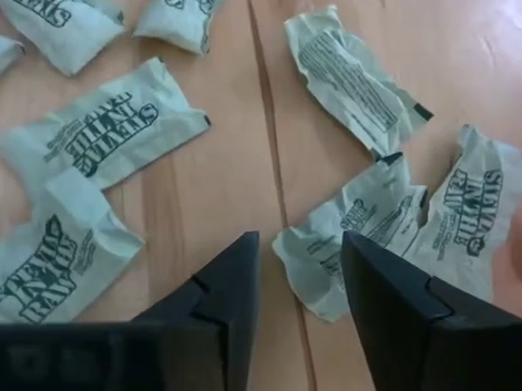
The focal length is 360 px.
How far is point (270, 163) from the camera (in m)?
0.123
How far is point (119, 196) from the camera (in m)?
0.113
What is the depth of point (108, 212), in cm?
10.3
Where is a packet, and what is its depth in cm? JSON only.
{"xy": [351, 86], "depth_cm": 12.5}
